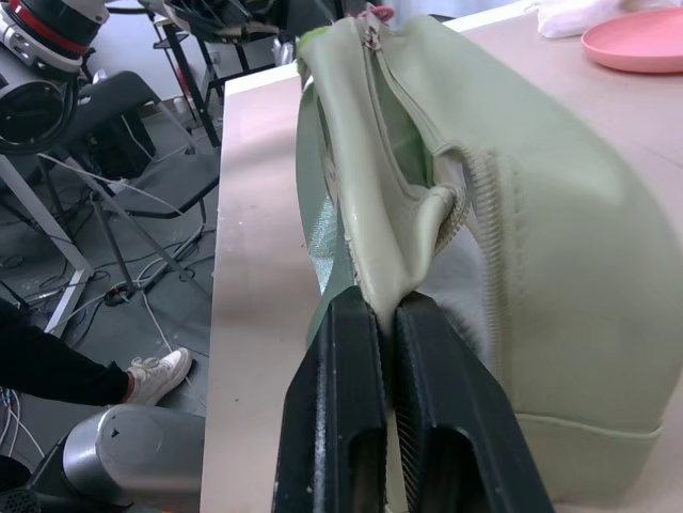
(1) How far is the pouch seen at (x=533, y=234) from where the picture was taken?
Solution: 8.7cm.
(2) What depth would a depth sensor at the camera report for the spot at (x=352, y=90)?
Solution: 13.1cm.
